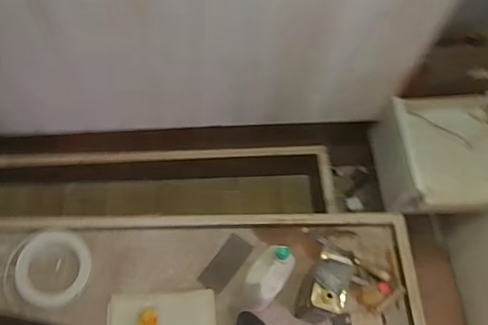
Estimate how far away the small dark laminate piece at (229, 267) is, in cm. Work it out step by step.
Edges: (244, 238), (205, 289)
Actual size ≈ 21.5 cm
Size in the image = √((244 - 205)² + (289 - 238)²) = 64 px
Focal length ≈ 440 px
Distance = focal length × actual size / size in the image = 440 × 21.5 / 64 = 147.8 cm
